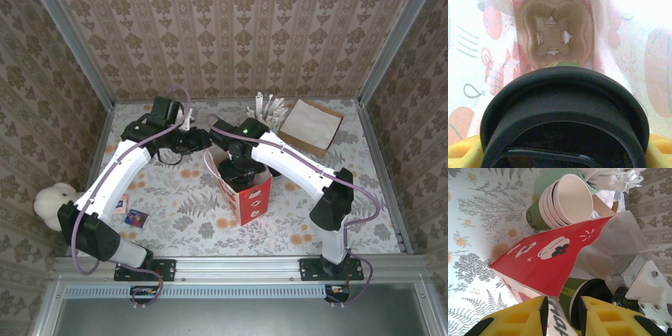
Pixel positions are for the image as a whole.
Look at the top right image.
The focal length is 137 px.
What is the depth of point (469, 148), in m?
0.066
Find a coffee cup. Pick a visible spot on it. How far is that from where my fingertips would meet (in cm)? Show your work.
Where the fingertips would meet: pixel (562, 136), depth ≈ 9.3 cm
Coffee cup: pixel (563, 105), depth ≈ 5.3 cm
Ahead = object depth - fingertip depth = 5.3 - 9.3 = -4.0 cm
Right of the fingertips ≈ 0.0 cm
Down from the fingertips ≈ -2.7 cm
Straight-line distance = √(ahead² + right² + down²) = √((-4.0)² + 0.0² + (-2.7)²) = 4.8 cm
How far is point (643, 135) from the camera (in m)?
0.066
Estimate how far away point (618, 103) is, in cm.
6.4
